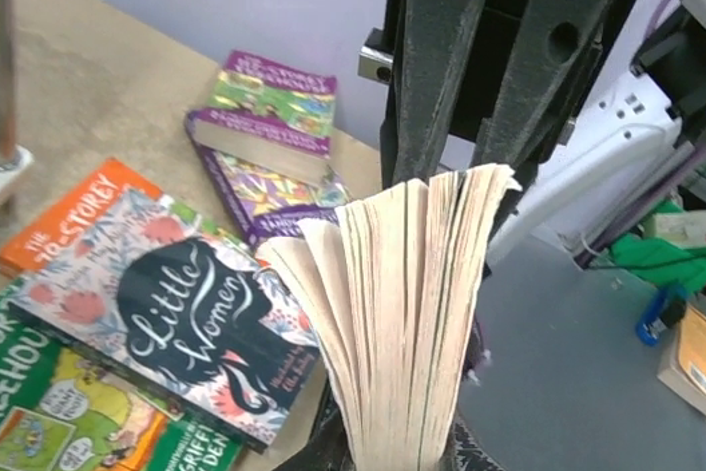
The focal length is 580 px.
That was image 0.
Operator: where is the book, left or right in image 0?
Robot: left
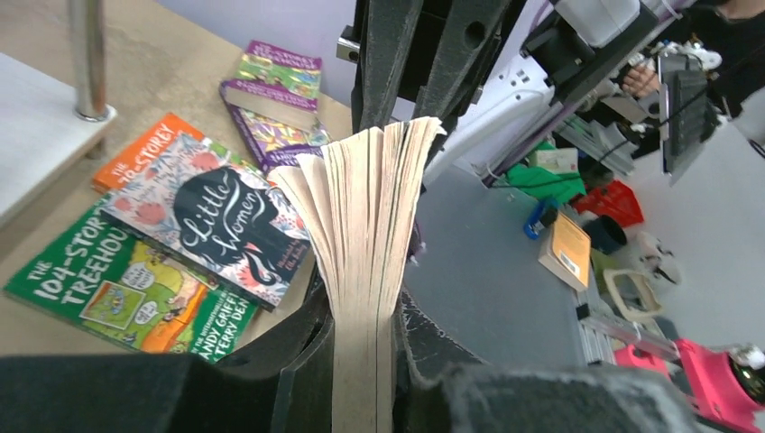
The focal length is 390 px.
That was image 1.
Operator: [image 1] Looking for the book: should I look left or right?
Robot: left
